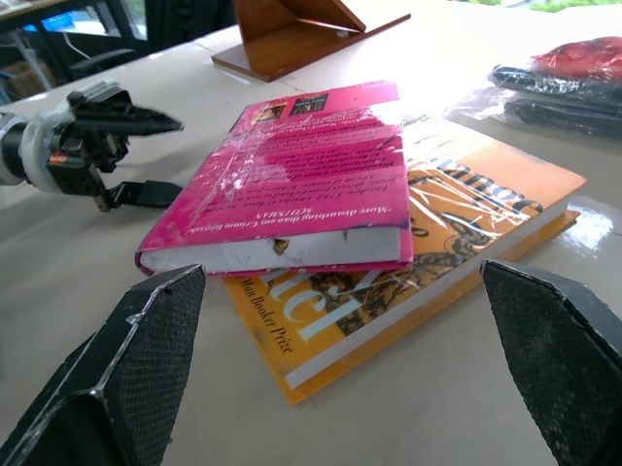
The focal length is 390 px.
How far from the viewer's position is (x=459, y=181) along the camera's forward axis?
0.26 metres

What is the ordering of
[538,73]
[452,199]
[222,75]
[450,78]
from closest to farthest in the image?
[452,199], [538,73], [450,78], [222,75]

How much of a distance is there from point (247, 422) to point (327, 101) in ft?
0.86

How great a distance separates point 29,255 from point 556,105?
0.46 meters

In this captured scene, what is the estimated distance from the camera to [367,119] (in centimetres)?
28.9

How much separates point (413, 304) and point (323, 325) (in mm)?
50

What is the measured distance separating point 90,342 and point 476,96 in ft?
1.24

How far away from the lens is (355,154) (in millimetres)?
253

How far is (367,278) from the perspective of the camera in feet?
0.70

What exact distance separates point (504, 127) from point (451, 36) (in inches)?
9.60

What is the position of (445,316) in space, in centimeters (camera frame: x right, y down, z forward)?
(7.7, 4.7, 21.4)

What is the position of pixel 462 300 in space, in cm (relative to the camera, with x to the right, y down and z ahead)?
(8.9, 3.9, 21.9)

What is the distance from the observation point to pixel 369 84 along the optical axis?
343 mm

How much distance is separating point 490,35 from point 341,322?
1.515 ft

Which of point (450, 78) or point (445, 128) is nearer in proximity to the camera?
point (445, 128)

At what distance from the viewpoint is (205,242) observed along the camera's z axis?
21.5cm

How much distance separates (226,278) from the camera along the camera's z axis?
0.23 metres

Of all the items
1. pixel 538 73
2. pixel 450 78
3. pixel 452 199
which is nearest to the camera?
pixel 452 199

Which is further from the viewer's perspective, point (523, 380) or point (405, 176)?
point (405, 176)

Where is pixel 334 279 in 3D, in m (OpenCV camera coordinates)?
(0.015, 0.026, 0.216)

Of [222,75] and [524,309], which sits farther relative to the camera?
[222,75]

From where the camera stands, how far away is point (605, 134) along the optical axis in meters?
0.29

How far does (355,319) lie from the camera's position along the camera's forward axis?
194mm
